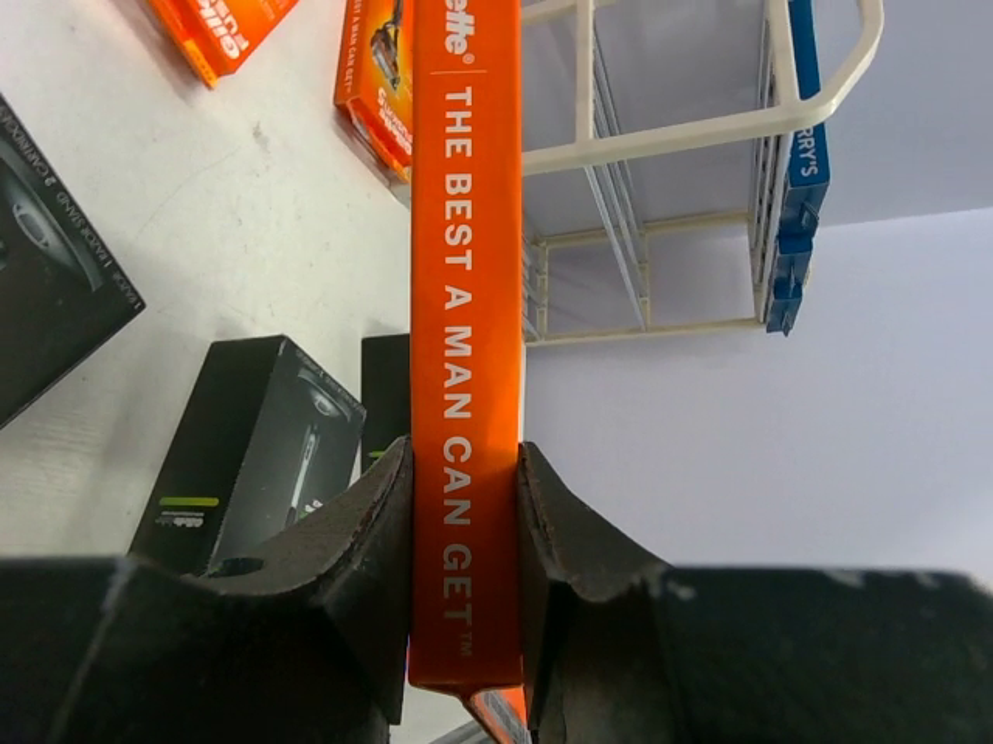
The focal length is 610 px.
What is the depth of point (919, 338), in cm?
84.7
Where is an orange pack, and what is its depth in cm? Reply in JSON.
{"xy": [467, 62], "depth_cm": 14.0}
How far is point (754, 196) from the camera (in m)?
0.802
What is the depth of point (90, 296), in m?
0.235
